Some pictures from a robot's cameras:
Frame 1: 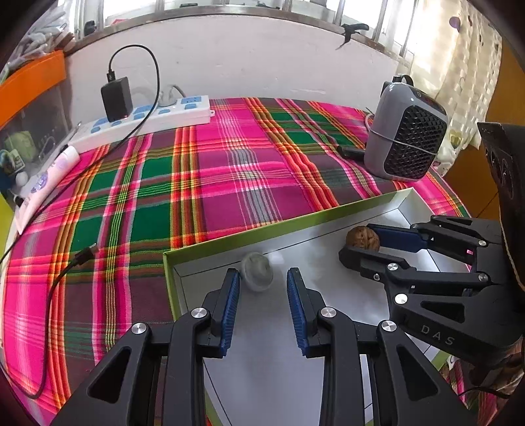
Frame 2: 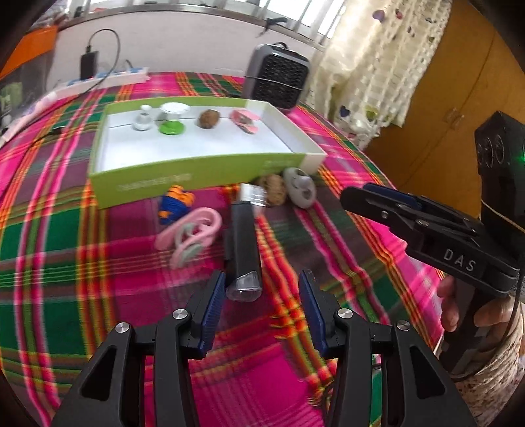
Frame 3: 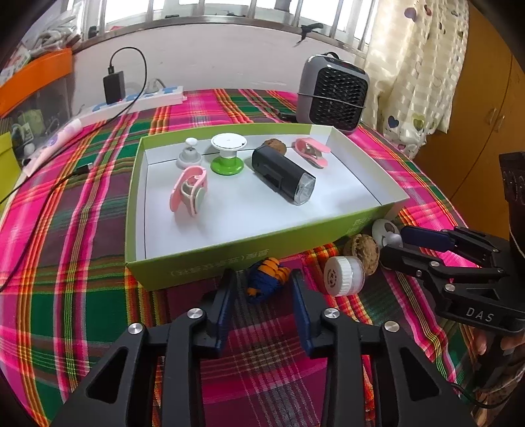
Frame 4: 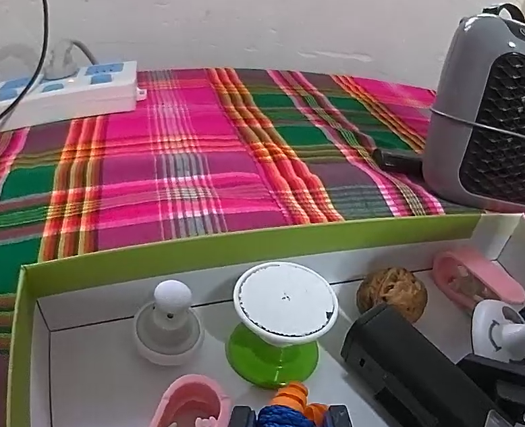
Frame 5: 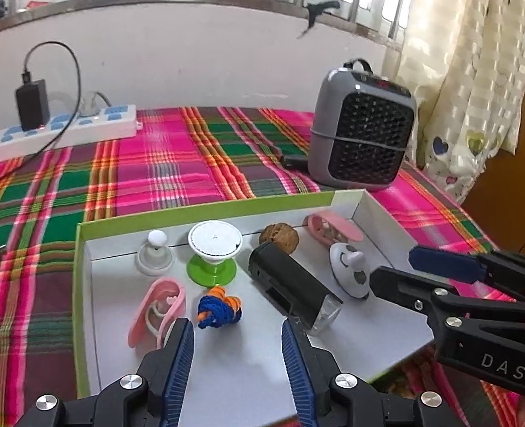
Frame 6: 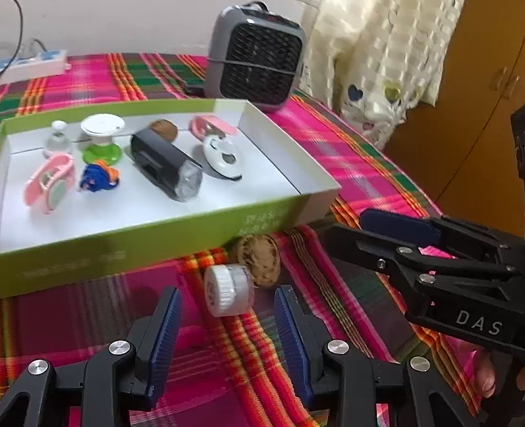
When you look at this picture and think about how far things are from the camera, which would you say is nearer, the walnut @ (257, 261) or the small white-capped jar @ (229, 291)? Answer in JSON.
{"result": "small white-capped jar"}
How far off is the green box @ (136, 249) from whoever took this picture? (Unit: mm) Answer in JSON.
{"result_mm": 131}
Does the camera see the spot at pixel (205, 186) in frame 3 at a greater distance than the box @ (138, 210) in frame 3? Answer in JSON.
{"result": true}
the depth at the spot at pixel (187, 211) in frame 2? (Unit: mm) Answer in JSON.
{"result_mm": 147}
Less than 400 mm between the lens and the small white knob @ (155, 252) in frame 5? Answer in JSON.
{"result": true}
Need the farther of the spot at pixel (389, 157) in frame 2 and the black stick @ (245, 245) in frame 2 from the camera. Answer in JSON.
{"result": "spot at pixel (389, 157) in frame 2"}
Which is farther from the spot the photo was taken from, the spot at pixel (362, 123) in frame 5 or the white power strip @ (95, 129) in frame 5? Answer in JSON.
{"result": "white power strip @ (95, 129) in frame 5"}
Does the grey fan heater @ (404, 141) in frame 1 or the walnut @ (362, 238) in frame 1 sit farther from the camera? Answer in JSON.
{"result": "grey fan heater"}
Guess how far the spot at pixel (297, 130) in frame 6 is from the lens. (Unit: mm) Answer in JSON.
{"result_mm": 359}
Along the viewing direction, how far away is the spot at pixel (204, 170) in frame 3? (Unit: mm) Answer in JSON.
{"result_mm": 164}
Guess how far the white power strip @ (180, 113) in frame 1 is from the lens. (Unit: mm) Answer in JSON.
{"result_mm": 244}
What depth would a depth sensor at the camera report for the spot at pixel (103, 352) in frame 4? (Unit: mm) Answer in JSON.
{"result_mm": 139}
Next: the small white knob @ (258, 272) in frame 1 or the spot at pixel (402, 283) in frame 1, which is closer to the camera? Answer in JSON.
{"result": "spot at pixel (402, 283) in frame 1"}
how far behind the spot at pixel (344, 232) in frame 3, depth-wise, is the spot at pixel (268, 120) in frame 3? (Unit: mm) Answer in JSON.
{"result_mm": 158}
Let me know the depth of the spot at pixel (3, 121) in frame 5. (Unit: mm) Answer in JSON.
{"result_mm": 369}
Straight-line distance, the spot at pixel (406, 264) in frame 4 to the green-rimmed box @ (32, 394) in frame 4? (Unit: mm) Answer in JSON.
{"result_mm": 166}
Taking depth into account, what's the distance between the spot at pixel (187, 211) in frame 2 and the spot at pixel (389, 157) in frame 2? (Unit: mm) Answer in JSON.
{"result_mm": 1100}
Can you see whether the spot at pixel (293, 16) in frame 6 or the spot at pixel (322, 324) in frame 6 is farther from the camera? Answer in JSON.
{"result": "spot at pixel (293, 16) in frame 6"}
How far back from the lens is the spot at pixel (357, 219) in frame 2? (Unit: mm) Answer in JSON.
{"result_mm": 227}
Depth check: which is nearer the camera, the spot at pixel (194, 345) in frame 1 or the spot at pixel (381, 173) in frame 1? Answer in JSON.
{"result": "spot at pixel (194, 345) in frame 1"}
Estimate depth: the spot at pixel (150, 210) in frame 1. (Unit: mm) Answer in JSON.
{"result_mm": 162}
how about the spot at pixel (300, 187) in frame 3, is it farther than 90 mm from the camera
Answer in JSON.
{"result": true}
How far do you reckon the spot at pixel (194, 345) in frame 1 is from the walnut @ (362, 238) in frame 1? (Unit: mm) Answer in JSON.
{"result_mm": 132}
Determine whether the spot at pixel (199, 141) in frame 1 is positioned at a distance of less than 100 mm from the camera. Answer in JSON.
{"result": false}
